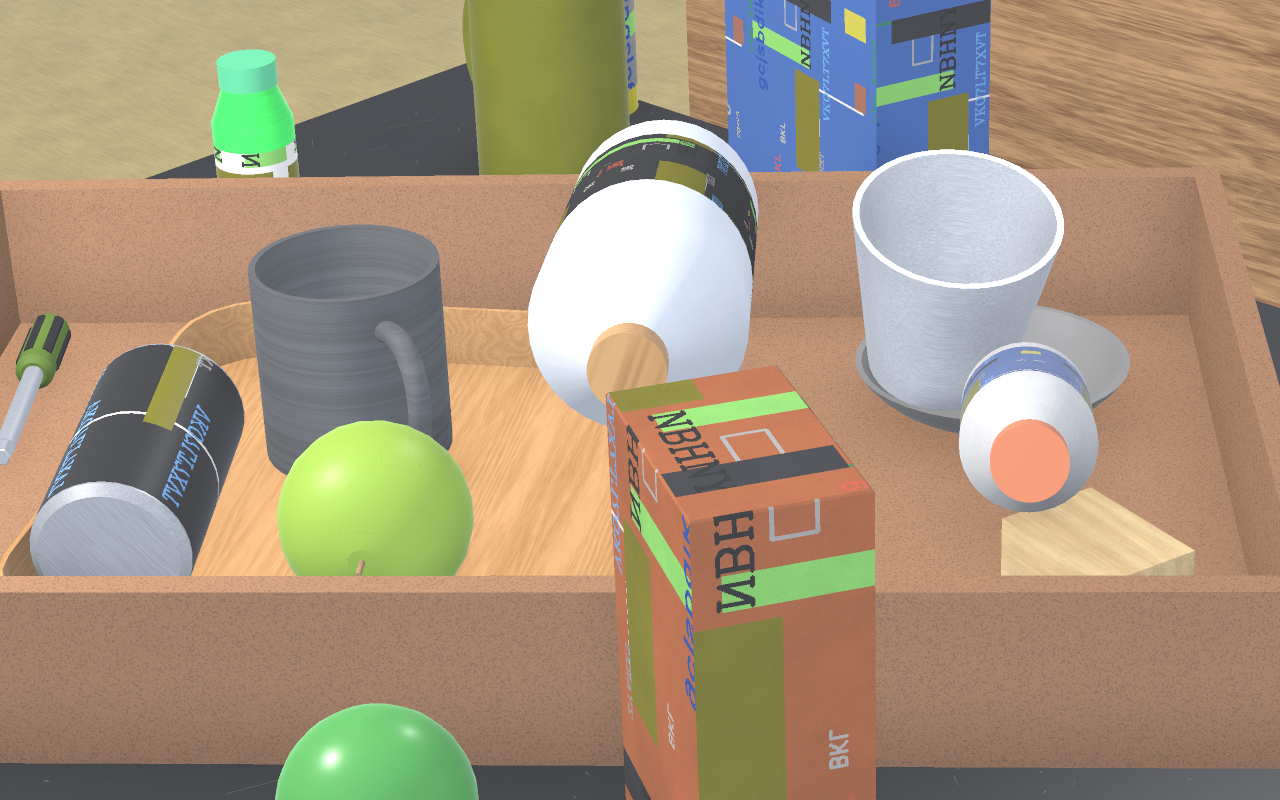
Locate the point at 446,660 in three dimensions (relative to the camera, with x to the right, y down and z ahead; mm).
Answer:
(-71, 96, 1091)

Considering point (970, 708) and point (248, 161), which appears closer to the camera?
point (970, 708)

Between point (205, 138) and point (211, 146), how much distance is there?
0.091 feet

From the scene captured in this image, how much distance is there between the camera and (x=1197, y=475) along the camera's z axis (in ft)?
4.22

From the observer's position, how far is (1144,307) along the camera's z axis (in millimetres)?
1432

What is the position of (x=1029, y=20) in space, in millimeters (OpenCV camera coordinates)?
(228, -222, 1731)

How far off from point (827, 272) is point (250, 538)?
1.089 ft

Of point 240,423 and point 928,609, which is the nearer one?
point 928,609

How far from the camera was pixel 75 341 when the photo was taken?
1.46m

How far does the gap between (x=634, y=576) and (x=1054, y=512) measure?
23.4 cm

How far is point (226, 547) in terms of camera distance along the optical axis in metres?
1.26

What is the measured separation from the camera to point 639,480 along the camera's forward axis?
0.97 m

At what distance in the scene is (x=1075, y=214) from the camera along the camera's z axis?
4.634ft

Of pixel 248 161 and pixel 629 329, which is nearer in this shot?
pixel 629 329

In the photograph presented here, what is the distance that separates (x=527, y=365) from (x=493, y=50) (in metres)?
0.24

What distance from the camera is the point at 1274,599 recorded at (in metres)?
1.06

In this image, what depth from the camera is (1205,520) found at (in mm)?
1250
